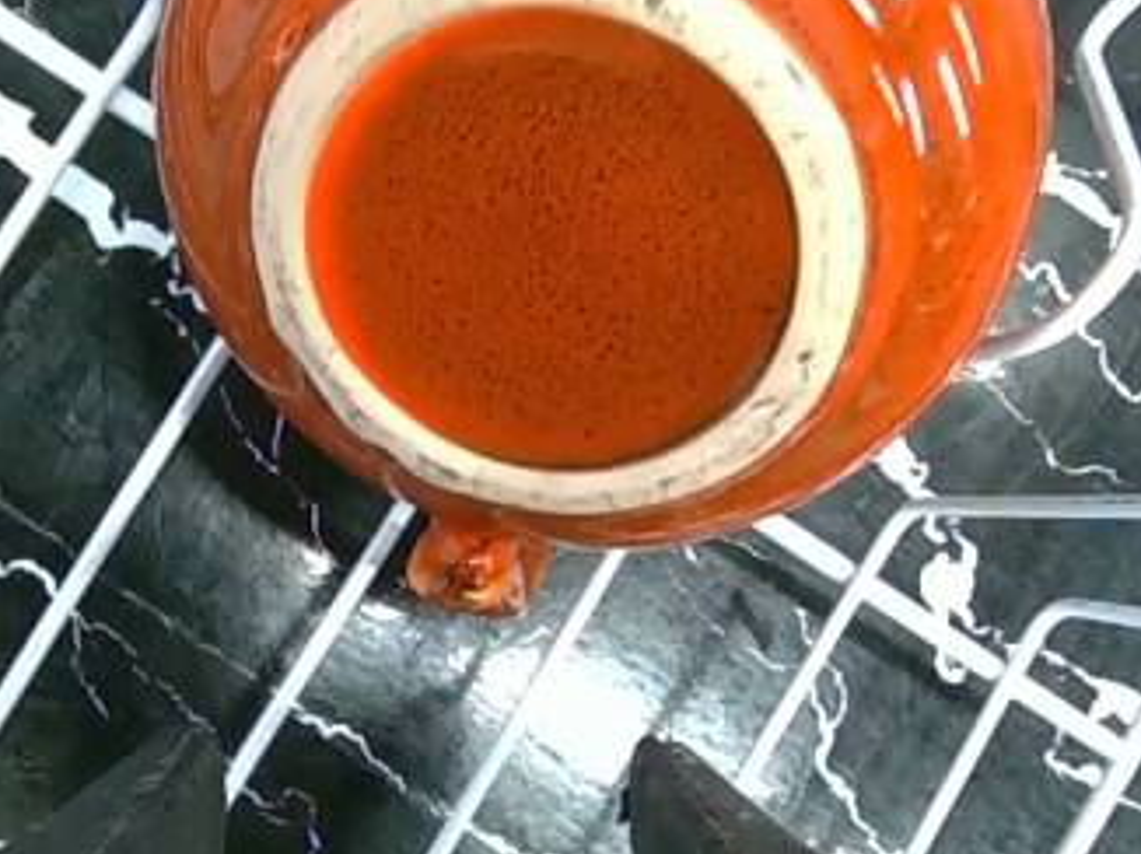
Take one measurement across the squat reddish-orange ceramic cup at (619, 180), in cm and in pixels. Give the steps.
Actual span ~ 7.6 cm
Edges: (166, 180), (1037, 180)
Span in the image = 1037 - 166 = 871 px
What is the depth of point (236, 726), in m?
0.198
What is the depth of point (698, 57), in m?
0.099
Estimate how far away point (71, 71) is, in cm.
19.5
